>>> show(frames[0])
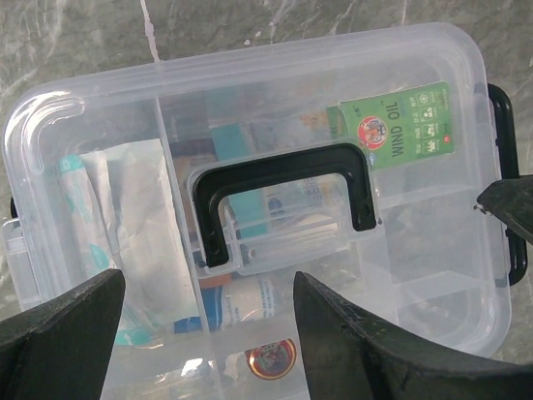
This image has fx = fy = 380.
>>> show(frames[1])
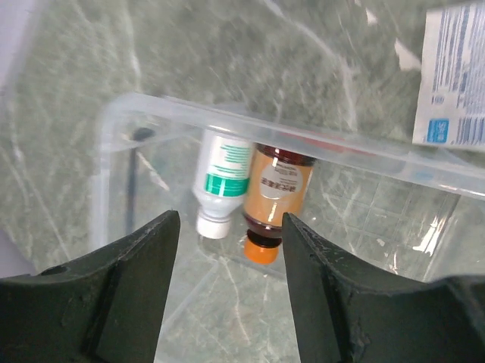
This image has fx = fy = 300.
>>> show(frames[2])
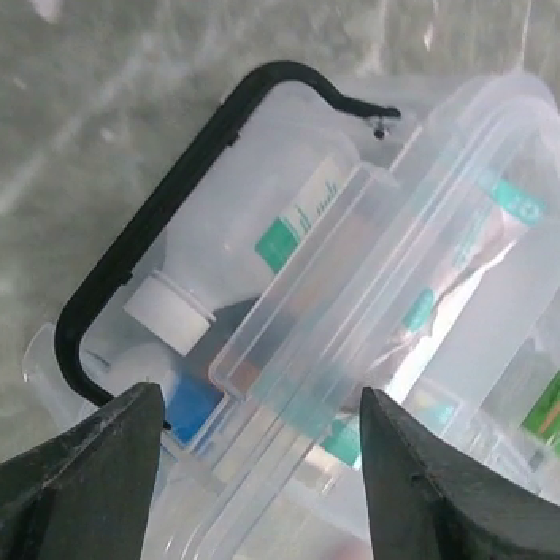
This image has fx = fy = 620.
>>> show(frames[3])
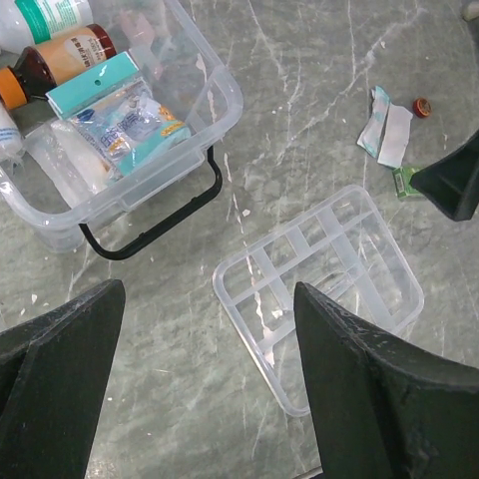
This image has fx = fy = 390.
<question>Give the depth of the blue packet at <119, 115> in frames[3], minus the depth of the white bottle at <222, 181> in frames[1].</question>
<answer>9 centimeters</answer>
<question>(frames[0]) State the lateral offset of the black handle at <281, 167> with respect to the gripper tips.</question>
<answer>2 centimeters to the right</answer>
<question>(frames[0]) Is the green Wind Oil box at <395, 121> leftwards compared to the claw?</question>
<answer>no</answer>
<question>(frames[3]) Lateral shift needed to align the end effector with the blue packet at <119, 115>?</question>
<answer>9 centimeters to the left</answer>
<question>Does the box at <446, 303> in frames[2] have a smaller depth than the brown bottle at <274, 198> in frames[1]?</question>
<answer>yes</answer>
